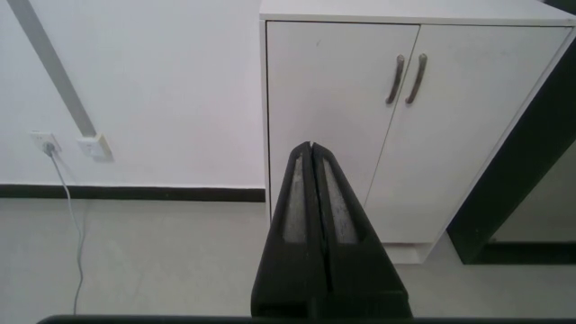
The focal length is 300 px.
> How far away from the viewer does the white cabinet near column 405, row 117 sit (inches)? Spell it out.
Twenty-three inches
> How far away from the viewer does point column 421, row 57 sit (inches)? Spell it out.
Nineteen inches
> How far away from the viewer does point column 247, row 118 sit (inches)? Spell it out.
Thirty-six inches
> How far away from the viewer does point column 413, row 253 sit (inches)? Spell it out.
Forty inches
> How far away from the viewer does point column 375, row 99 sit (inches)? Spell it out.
Twenty-two inches
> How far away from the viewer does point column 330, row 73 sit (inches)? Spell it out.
Twenty inches
